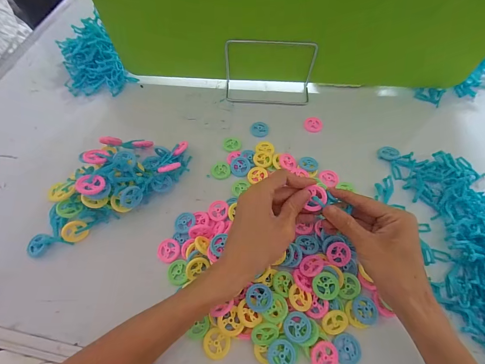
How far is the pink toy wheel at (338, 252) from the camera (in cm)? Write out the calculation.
Endpoints: (325, 254), (351, 254)
Real span ≈ 3.2 cm
Span in the image = 351 - 325 = 26 px
Focal length ≈ 250 px
Distance from the camera = focal length * real span / span in the image = 250 * 3.2 / 26 = 30.8 cm
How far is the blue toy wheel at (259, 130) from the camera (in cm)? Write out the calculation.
Endpoints: (249, 130), (269, 130)
Real span ≈ 3.2 cm
Span in the image = 269 - 249 = 20 px
Distance from the camera = focal length * real span / span in the image = 250 * 3.2 / 20 = 40.0 cm
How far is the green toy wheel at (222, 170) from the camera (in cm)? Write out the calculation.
Endpoints: (210, 171), (231, 170)
Real span ≈ 3.1 cm
Span in the image = sqrt((231 - 210)^2 + (171 - 170)^2) = 21 px
Distance from the camera = focal length * real span / span in the image = 250 * 3.1 / 21 = 36.9 cm
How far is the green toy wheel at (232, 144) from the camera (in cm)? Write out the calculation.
Endpoints: (223, 145), (241, 145)
Real span ≈ 3.0 cm
Span in the image = 241 - 223 = 18 px
Distance from the camera = focal length * real span / span in the image = 250 * 3.0 / 18 = 41.7 cm
